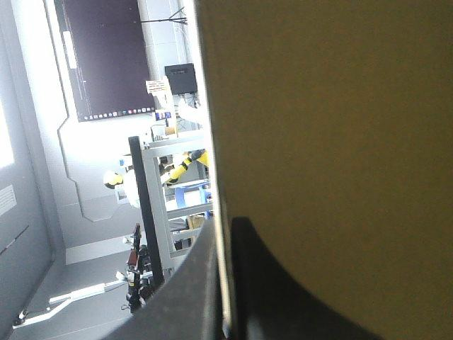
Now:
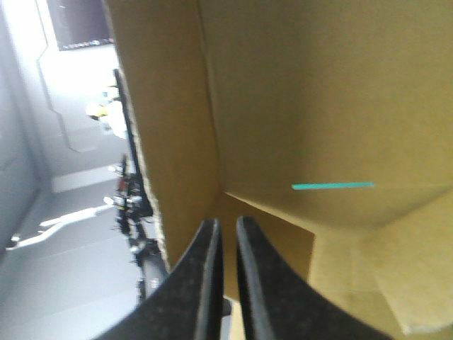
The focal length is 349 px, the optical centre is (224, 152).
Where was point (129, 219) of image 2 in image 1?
[140, 298]
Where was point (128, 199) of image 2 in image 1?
[140, 274]
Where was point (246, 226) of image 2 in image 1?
on the gripper
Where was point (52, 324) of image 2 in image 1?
out of view
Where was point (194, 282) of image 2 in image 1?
on the gripper
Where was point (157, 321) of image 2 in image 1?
on the gripper
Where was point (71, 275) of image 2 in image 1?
out of view
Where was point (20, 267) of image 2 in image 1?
out of view
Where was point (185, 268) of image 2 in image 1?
on the gripper
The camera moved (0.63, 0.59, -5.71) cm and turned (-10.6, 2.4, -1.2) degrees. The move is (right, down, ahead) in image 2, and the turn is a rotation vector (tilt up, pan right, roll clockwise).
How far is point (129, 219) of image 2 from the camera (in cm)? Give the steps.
Same point in image 1: (140, 298)
Lens distortion: small
Corrected for the turn = (140, 298) rotated by (10.6, -2.4, 1.2) degrees = (127, 226)
Disparity in y = 226 - 219 = 7 px, too small to triangulate
Depth ~ 205.5 cm
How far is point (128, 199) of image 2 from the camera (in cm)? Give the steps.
Same point in image 1: (140, 274)
Lens distortion: small
Corrected for the turn = (140, 274) rotated by (10.6, -2.4, 1.2) degrees = (127, 204)
Disparity in y = 204 - 199 = 5 px, too small to triangulate
Depth ~ 199.8 cm
